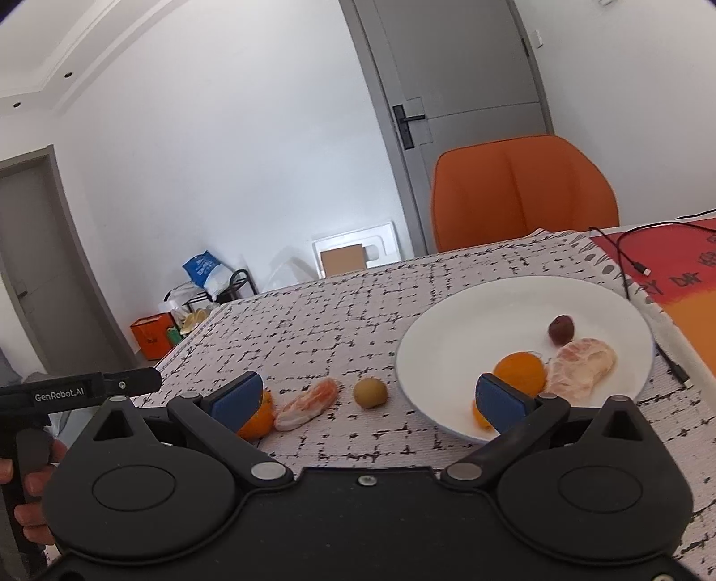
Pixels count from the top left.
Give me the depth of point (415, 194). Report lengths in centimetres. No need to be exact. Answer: About 165 centimetres
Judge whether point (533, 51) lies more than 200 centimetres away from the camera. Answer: No
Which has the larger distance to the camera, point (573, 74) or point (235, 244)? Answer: Point (235, 244)
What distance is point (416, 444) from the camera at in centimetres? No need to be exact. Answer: About 22 centimetres
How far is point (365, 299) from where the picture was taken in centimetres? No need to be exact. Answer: About 46 centimetres
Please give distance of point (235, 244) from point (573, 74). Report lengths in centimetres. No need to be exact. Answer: About 202 centimetres
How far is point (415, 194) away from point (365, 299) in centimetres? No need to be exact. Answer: About 133 centimetres
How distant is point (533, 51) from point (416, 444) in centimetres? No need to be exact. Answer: About 184 centimetres
